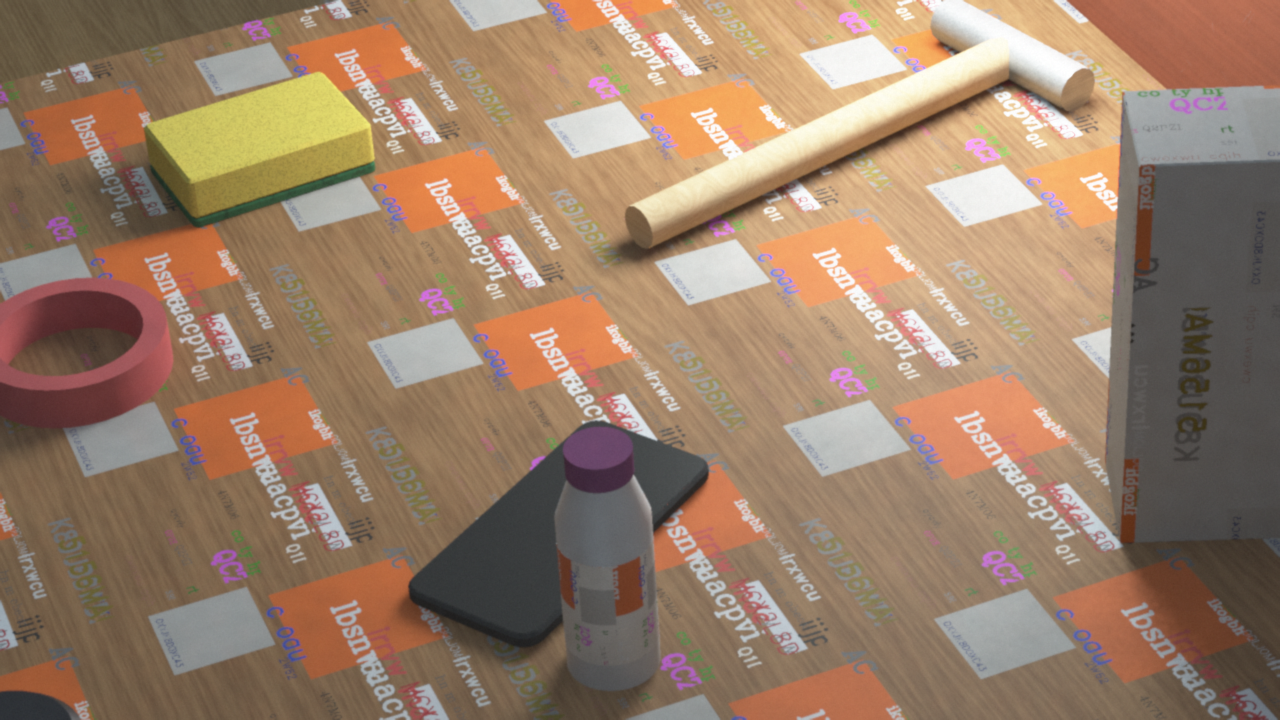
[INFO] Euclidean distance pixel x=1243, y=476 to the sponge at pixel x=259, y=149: 0.6 m
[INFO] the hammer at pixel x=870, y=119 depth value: 1.7 m
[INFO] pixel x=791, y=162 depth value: 1.7 m
